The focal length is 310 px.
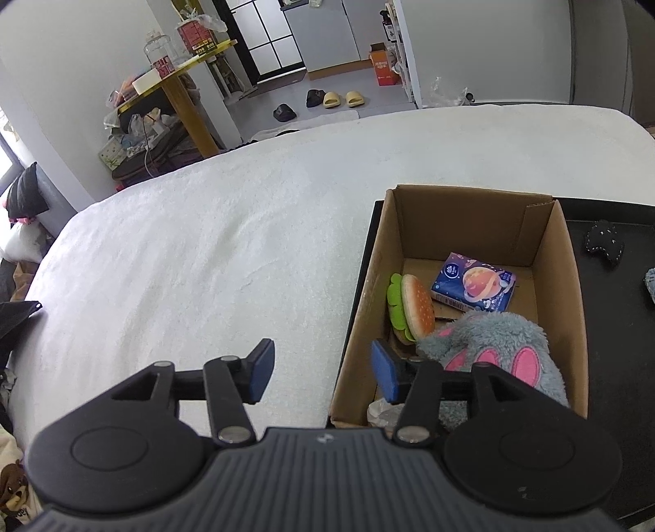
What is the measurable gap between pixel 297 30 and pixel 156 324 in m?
2.457

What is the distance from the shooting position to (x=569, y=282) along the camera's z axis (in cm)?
15.6

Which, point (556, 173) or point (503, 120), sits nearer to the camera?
point (556, 173)

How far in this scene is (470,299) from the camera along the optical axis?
8.93 inches

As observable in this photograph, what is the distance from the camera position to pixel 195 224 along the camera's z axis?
506mm

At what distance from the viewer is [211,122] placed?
142.5 centimetres

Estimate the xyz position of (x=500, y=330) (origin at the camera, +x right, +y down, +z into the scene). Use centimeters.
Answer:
(10.4, 3.4, 15.7)

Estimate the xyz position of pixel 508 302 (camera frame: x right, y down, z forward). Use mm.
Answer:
(149, 23, 215)

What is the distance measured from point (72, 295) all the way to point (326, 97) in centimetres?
171.1

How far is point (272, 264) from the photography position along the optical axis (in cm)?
38.0

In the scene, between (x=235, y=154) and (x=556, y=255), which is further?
(x=235, y=154)

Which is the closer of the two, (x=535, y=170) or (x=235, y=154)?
(x=535, y=170)

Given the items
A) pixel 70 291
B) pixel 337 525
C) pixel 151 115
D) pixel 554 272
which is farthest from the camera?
pixel 151 115

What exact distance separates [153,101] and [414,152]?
4.494ft

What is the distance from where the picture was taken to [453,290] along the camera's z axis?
9.33 inches

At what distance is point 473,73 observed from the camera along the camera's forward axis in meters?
1.074

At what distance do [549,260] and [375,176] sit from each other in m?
0.288

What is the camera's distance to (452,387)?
0.087 metres

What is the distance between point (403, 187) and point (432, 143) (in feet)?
0.897

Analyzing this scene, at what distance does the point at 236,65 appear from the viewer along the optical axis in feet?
7.854

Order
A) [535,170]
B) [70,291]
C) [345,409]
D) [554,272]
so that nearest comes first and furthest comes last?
1. [345,409]
2. [554,272]
3. [535,170]
4. [70,291]

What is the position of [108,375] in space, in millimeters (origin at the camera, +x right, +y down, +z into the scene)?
(-316, 150, 349)

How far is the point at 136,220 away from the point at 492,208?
2.325 feet
